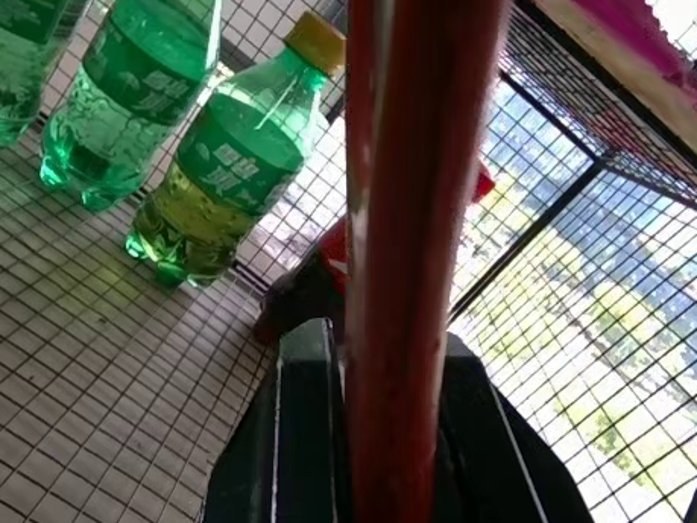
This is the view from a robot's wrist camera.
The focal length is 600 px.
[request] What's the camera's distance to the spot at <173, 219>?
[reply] around 32 cm
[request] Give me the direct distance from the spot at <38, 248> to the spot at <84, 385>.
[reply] around 9 cm
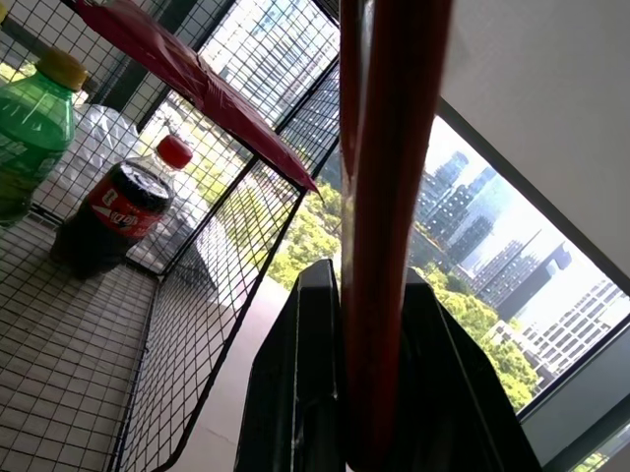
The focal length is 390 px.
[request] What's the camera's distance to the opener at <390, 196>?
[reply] around 5 cm
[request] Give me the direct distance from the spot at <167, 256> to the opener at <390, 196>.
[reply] around 44 cm
